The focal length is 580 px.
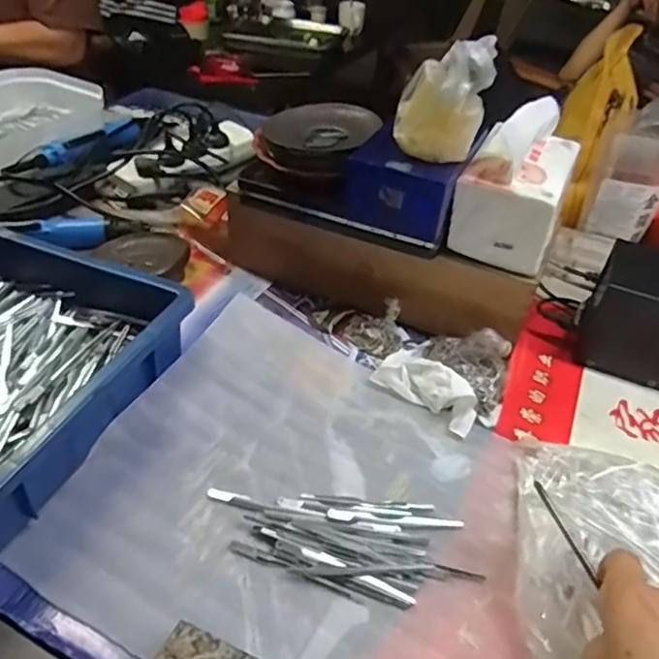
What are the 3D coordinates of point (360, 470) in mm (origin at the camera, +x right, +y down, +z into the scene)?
(26, 119, 490)

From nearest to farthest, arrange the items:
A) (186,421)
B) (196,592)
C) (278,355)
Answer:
(196,592) < (186,421) < (278,355)

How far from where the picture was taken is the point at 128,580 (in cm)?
40.6

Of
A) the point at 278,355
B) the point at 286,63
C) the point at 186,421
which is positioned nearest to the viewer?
the point at 186,421

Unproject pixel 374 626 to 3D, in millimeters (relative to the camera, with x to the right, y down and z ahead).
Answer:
(30, 200, 392)

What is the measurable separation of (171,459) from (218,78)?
132.2cm

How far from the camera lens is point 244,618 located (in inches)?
15.36

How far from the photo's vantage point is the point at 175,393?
20.61 inches

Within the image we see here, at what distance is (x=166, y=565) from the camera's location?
0.415m

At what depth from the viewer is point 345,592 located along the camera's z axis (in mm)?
408

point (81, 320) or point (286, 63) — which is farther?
point (286, 63)

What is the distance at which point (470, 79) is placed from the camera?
1.504ft

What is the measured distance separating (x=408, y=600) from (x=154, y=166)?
2.115 feet

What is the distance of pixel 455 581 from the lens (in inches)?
16.44

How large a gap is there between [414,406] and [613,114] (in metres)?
0.548

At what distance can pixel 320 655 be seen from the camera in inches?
14.83

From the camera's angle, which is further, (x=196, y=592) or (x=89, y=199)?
(x=89, y=199)

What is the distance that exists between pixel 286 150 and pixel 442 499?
14.00 inches

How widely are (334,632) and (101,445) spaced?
237mm

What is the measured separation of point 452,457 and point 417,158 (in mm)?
262

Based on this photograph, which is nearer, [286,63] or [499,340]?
[499,340]

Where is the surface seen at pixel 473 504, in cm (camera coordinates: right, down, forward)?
(11.6, 14.1, 47.0)

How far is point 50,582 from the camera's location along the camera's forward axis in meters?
0.399
